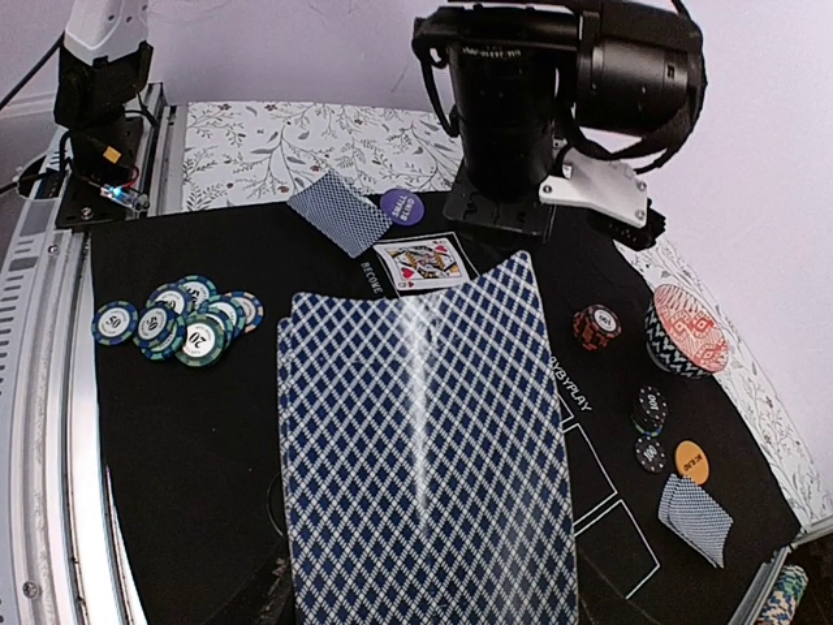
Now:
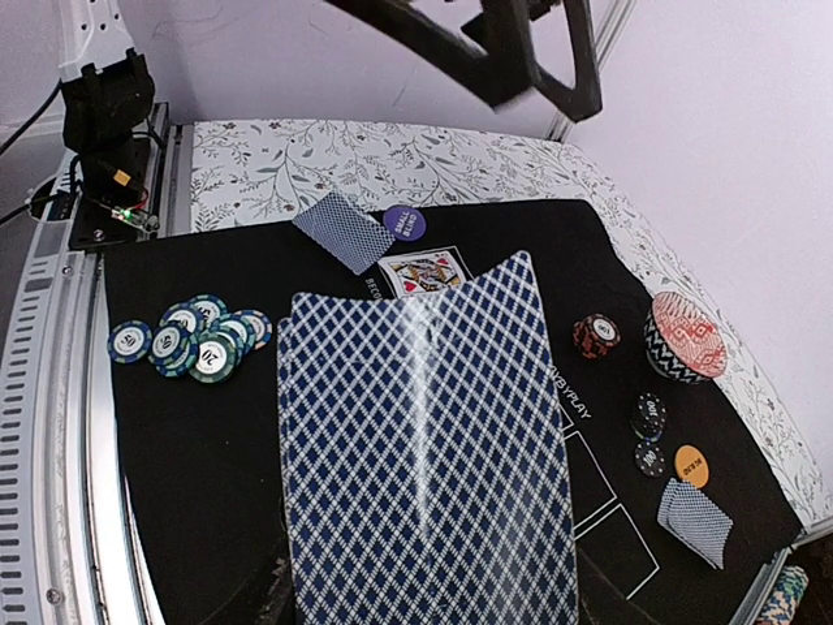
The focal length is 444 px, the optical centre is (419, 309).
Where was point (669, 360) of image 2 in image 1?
[671, 353]
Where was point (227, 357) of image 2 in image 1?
[215, 340]
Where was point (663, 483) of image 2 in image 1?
[663, 479]
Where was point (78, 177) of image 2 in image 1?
[68, 155]
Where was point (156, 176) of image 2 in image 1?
[148, 155]
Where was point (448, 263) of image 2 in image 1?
[446, 250]
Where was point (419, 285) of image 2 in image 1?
[417, 272]
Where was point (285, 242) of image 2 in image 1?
[279, 224]
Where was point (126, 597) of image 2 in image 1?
[106, 590]
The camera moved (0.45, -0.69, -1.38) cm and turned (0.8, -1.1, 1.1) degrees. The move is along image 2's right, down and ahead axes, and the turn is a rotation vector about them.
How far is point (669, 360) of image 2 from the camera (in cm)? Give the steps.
Match in image 1: (671, 353)
Lens distortion: too large to triangulate
Estimated depth ≈ 40.1 cm
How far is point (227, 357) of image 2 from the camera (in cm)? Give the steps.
Match in image 1: (215, 340)
Lens distortion: too large to triangulate
Estimated depth ≈ 30.6 cm
